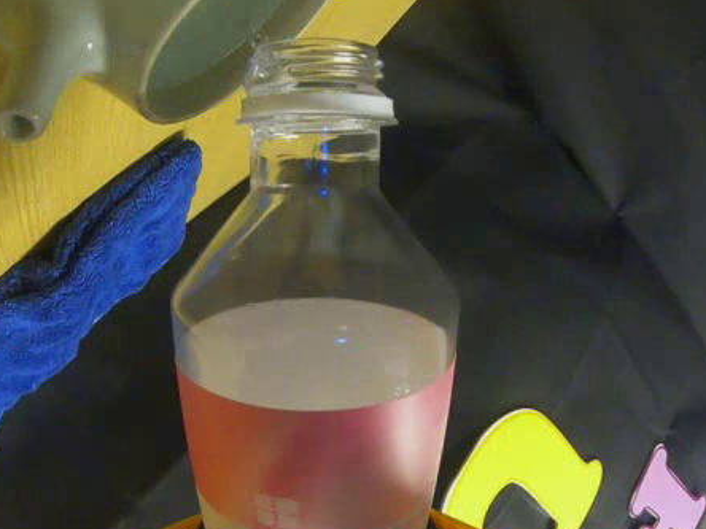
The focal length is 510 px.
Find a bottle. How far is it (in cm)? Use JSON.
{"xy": [312, 296], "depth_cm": 8.1}
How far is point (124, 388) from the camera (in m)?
0.48
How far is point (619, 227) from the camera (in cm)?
68.0
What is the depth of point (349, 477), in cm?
8.3
